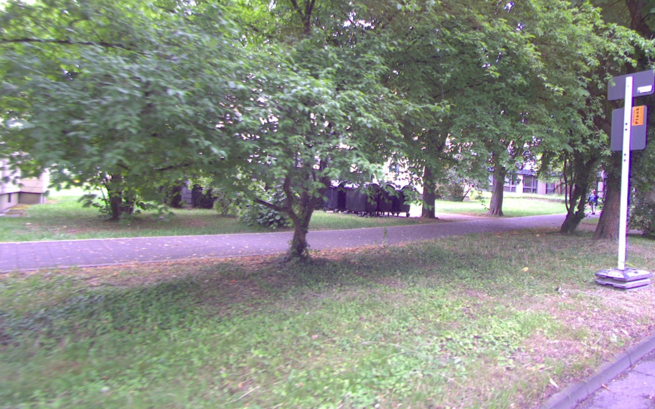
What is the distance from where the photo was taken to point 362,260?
7.58 meters

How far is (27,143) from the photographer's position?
12.4ft

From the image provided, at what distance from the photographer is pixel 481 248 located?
912 centimetres

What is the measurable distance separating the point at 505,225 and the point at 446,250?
330 inches

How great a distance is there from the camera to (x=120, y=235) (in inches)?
362

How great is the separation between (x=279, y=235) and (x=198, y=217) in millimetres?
5071

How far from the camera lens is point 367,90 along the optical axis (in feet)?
14.6

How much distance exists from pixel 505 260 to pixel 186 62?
6.82 m

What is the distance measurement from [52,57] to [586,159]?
14101mm

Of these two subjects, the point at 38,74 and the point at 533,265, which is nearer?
the point at 38,74

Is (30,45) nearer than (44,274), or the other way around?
(30,45)

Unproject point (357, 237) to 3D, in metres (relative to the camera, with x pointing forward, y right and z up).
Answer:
(10.47, 0.74, -0.76)

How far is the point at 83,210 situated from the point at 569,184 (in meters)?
16.2

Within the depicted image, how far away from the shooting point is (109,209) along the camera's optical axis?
41.7 ft

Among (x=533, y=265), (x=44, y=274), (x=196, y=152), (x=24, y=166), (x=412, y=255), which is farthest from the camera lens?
(x=412, y=255)

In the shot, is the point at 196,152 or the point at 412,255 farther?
the point at 412,255

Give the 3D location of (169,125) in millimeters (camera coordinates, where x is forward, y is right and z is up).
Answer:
(3026, -1100, 530)

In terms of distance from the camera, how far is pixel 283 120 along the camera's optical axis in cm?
408

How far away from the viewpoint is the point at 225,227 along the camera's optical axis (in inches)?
456

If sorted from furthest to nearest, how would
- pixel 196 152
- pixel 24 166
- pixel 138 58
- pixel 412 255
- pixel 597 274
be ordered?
pixel 412 255 > pixel 597 274 > pixel 24 166 > pixel 196 152 > pixel 138 58

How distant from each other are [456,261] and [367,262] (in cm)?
159

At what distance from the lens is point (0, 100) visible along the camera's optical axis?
3.08 m

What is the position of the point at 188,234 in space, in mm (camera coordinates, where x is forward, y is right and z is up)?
(9650, -3064, -629)
